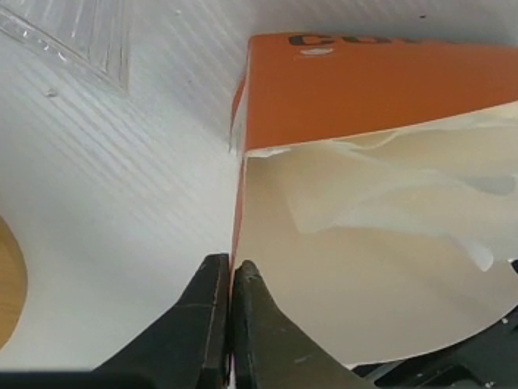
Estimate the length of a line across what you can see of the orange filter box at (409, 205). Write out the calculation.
True span ≈ 12.5 cm
Edges: (398, 358), (421, 41)
Span in pixels = √((421 − 398)² + (358 − 41)²) = 318 px
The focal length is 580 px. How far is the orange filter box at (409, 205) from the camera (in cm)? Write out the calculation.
Depth = focal length × true span / span in pixels = 580 × 12.5 / 318 = 22.8 cm
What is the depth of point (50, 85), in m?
0.24
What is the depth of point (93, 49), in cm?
23.1
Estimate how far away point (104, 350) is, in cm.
30.7
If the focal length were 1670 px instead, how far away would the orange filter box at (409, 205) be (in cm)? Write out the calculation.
Depth = focal length × true span / span in pixels = 1670 × 12.5 / 318 = 65.6 cm
